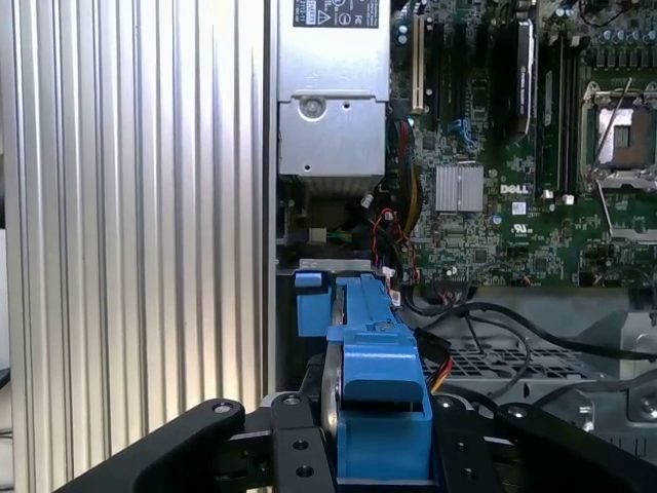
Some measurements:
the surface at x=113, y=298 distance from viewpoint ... 407 millimeters
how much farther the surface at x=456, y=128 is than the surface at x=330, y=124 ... 141 millimeters
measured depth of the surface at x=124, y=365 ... 411 millimeters
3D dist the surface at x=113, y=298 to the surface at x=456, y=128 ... 375 millimeters
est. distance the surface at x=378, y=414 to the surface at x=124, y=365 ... 386 millimeters
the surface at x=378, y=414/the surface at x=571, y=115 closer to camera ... the surface at x=378, y=414
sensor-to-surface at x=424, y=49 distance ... 374 millimeters
